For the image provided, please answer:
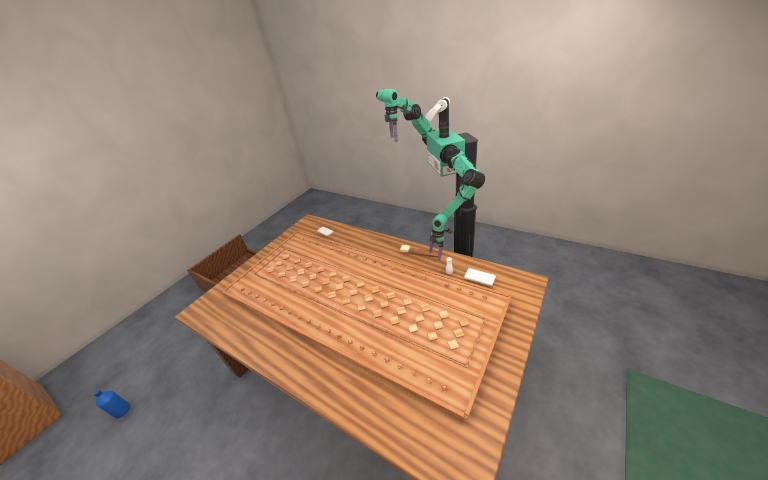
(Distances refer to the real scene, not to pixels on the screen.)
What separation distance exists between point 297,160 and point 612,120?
3630 mm

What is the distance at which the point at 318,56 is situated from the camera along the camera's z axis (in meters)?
3.36

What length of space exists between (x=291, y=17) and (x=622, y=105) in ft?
10.50

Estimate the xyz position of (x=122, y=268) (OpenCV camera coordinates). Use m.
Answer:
(-2.465, 0.269, 2.911)

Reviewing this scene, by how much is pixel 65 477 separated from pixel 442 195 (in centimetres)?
373.4

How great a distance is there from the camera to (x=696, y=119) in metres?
2.11

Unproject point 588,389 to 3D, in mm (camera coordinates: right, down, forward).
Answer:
(1307, 955, 1974)

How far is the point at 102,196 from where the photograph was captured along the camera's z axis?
2665 mm

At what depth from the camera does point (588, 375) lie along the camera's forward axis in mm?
2042

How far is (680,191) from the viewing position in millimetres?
2390

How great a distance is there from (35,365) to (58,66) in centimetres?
237.9

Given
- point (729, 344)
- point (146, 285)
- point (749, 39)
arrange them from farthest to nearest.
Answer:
point (146, 285) → point (729, 344) → point (749, 39)

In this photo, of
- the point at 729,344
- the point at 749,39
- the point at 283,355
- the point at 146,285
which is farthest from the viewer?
the point at 146,285

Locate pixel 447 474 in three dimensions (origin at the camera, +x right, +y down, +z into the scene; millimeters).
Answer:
(233, 860, 1133)

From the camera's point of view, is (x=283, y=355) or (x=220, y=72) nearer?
(x=283, y=355)

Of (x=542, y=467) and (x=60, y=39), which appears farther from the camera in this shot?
(x=60, y=39)

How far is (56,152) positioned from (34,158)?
0.13m

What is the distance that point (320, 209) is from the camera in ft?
13.81

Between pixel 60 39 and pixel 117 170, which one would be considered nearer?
pixel 60 39

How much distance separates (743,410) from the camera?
1.77 m

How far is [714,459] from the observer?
5.302ft

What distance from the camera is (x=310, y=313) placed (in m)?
1.79

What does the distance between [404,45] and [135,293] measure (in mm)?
3517
